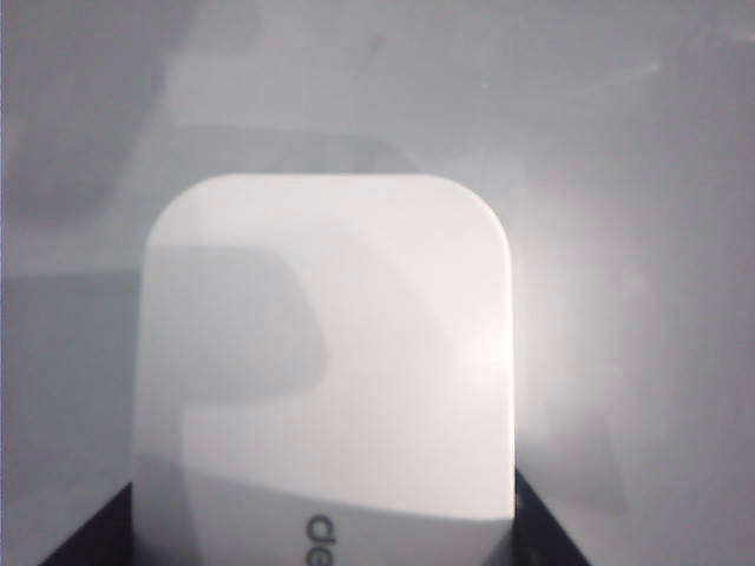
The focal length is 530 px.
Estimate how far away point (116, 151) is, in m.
0.151
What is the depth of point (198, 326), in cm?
8.3
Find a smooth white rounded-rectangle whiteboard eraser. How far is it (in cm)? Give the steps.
Location: (323, 415)
Opposite edges: (137, 370), (512, 370)
Apparent size = 512 − 137 = 375 px
Physical size ≈ 5.7 cm
Depth = focal length × physical size ÷ apparent size = 530 × 5.7 ÷ 375 = 8.1 cm
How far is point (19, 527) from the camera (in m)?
0.145
